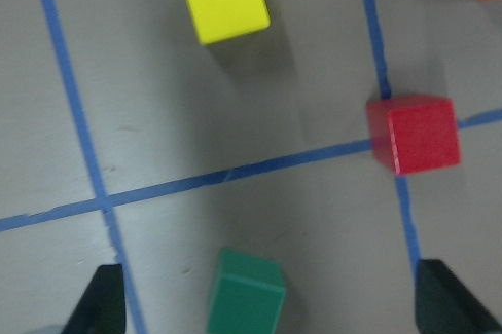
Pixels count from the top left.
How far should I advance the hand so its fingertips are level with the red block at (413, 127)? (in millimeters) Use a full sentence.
The remaining forward travel before the fingers are even with the red block at (413, 127) is 183 mm.
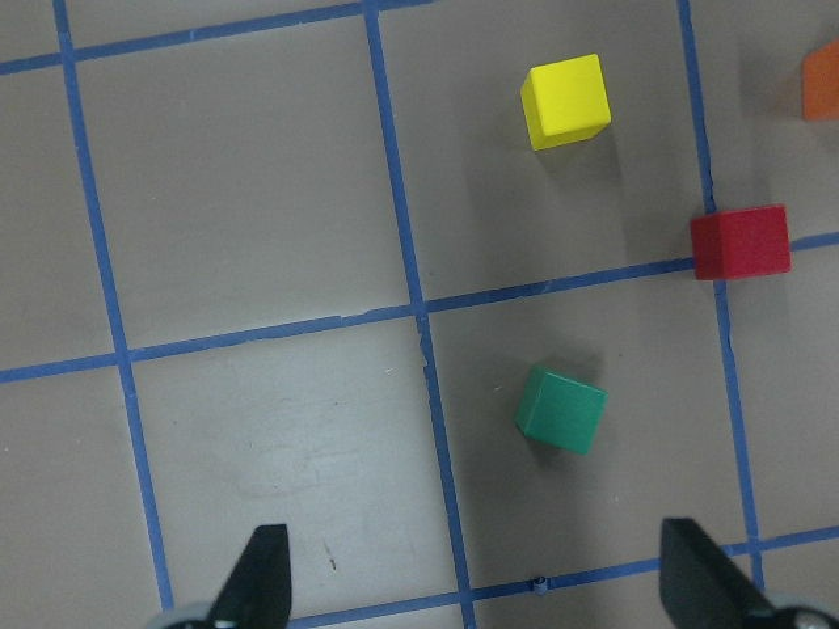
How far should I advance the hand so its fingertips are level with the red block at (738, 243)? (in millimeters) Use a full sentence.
The remaining forward travel before the fingers are even with the red block at (738, 243) is 290 mm.
